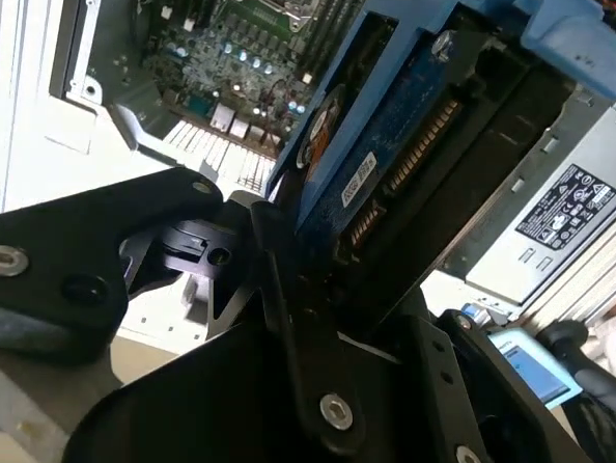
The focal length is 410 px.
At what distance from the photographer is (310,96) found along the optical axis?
415 mm

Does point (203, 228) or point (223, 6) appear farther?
point (223, 6)

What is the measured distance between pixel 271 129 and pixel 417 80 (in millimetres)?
346

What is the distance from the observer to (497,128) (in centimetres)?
8.3

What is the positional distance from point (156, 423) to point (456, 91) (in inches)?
3.23

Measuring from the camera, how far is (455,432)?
0.245 feet

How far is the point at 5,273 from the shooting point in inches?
2.49

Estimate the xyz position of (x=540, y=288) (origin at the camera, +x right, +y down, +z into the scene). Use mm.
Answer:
(206, 50, 361)

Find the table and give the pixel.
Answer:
(22,107)

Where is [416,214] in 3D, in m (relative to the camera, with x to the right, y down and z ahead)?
(0.025, -0.004, 0.093)

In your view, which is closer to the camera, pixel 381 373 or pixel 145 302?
pixel 381 373

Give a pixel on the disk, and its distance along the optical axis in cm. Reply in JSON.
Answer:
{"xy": [395, 138], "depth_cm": 9.8}

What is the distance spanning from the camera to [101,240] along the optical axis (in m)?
0.078

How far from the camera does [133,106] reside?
0.302 metres

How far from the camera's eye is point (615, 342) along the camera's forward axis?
757 millimetres

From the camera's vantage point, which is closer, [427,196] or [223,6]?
[427,196]

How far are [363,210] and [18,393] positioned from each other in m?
0.075

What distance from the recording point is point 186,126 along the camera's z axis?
385mm
